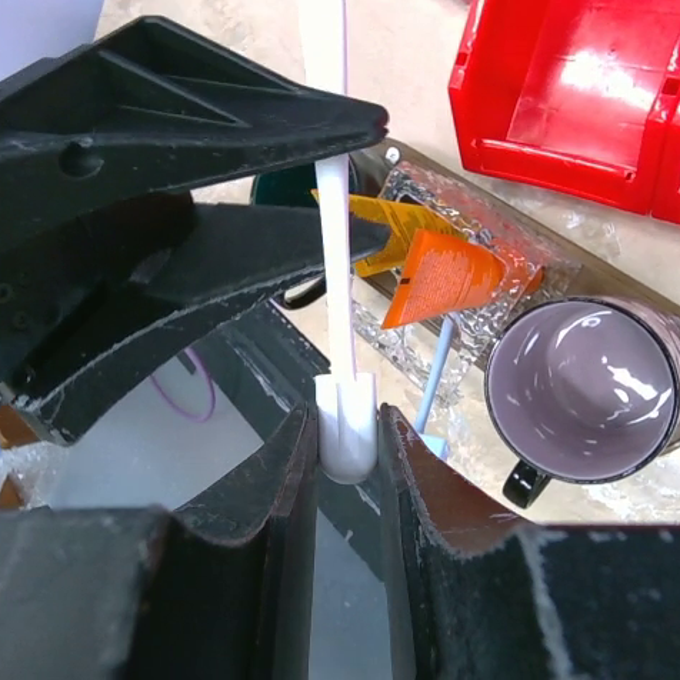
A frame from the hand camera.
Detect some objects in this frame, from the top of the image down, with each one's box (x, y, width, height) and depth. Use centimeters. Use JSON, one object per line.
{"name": "clear plastic wrapper", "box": [354, 160, 225, 247], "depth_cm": 29.2}
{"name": "orange packet", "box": [381, 230, 126, 99], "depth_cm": 25.0}

